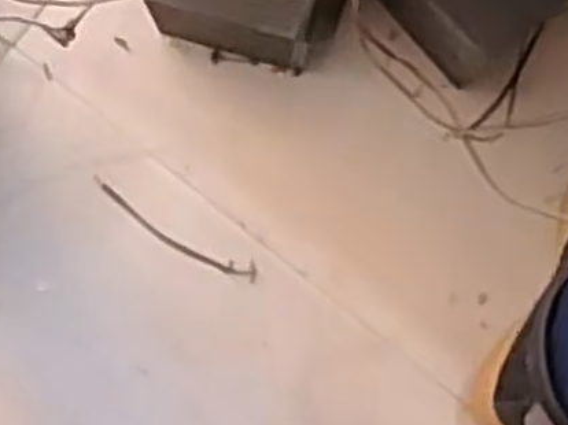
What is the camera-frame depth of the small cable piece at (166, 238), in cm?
78.8
